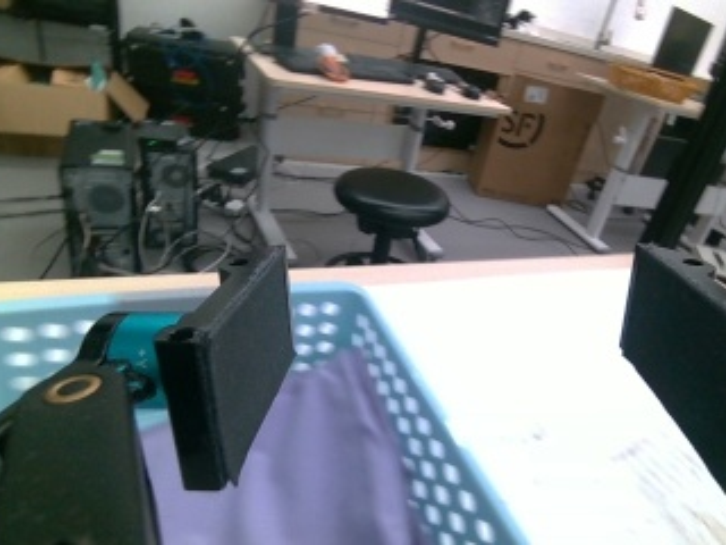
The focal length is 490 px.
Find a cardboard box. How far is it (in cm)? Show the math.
Location: (527, 155)
Edges: (514, 200), (553, 84)
Apparent span = √((553 - 514)² + (200 - 84)²) = 122 px
Physical span ≈ 64.6 cm
Distance = focal length · physical span / apparent span = 490 · 64.6 / 122 = 259.5 cm
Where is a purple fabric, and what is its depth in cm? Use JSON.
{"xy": [321, 493], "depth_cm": 26.5}
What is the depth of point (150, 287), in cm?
42.5
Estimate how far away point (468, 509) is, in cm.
22.4
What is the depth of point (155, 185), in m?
1.515
